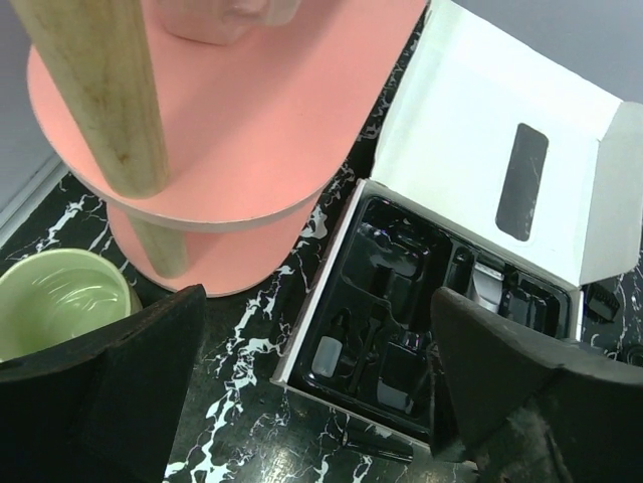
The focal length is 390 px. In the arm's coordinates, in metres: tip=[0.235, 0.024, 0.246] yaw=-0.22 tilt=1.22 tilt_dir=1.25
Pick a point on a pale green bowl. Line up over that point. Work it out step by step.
Pale green bowl: at (60, 303)
Going straight down, the gripper lands at: (253, 348)
Offset right in the picture ~ -0.163 m
Offset up in the picture ~ 0.029 m
Picture right, in the arm's axes = (cos(yaw), sin(yaw)) = (cos(-0.22), sin(-0.22)) = (0.976, -0.218)
Picture up, in the arm's axes = (-sin(yaw), cos(yaw)) = (0.218, 0.976)
Move = offset right * picture right + offset up * picture up = -0.163 * (0.976, -0.218) + 0.029 * (0.218, 0.976) = (-0.153, 0.064) m
New position = tip + move = (0.235, 0.024) + (-0.153, 0.064) = (0.082, 0.088) m
Length of the move = sqrt((-0.153)**2 + 0.064**2) = 0.166 m
Already lined up (within 0.02 m)? 0.166 >= 0.02, so no
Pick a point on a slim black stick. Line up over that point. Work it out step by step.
Slim black stick: at (382, 443)
Going straight down, the gripper lands at: (253, 348)
Offset right in the picture ~ 0.125 m
Offset up in the picture ~ -0.084 m
Picture right, in the arm's axes = (cos(yaw), sin(yaw)) = (cos(-0.22), sin(-0.22)) = (0.976, -0.218)
Picture up, in the arm's axes = (-sin(yaw), cos(yaw)) = (0.218, 0.976)
Move = offset right * picture right + offset up * picture up = 0.125 * (0.976, -0.218) + (-0.084) * (0.218, 0.976) = (0.104, -0.109) m
New position = tip + move = (0.235, 0.024) + (0.104, -0.109) = (0.339, -0.085) m
Length of the move = sqrt(0.104**2 + (-0.109)**2) = 0.151 m
Already lined up (within 0.02 m)? 0.151 >= 0.02, so no
